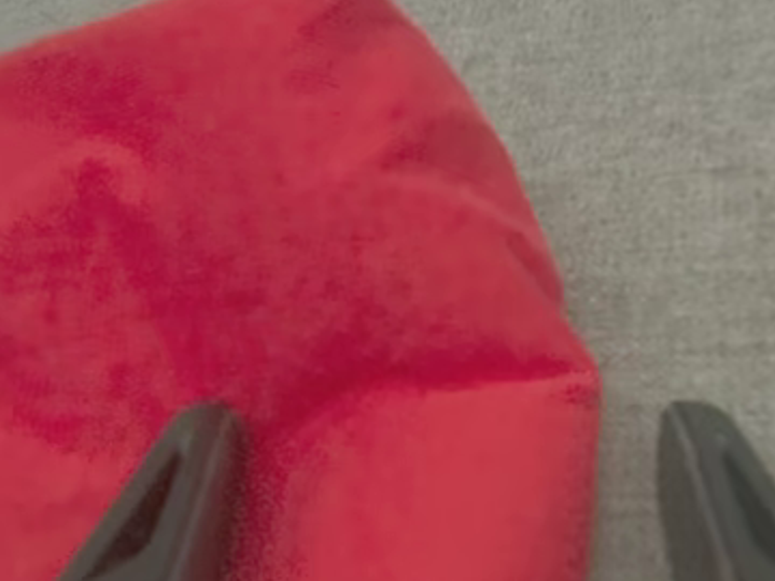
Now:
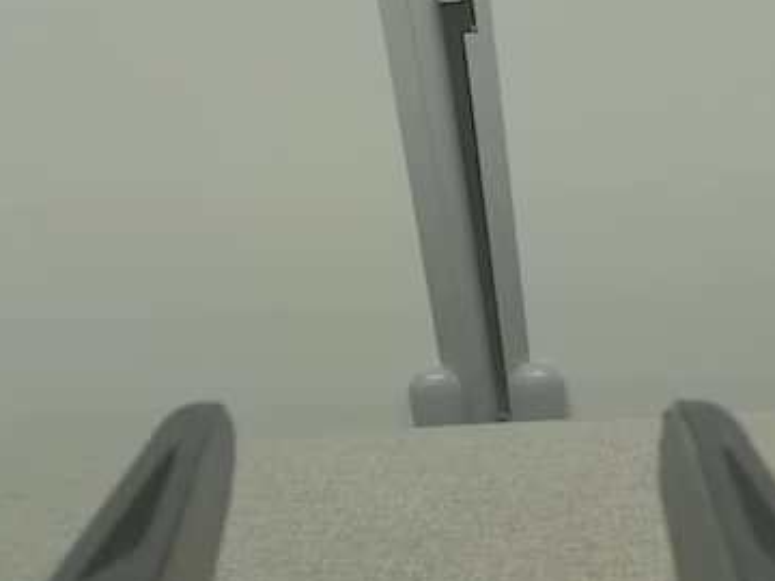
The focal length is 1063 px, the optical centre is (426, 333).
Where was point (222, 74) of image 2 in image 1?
out of view
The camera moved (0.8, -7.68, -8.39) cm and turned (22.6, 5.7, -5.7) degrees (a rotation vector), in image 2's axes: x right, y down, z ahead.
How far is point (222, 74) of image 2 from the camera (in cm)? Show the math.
Same point in image 1: out of view, so can't triangulate
Estimated depth ≈ 66.5 cm
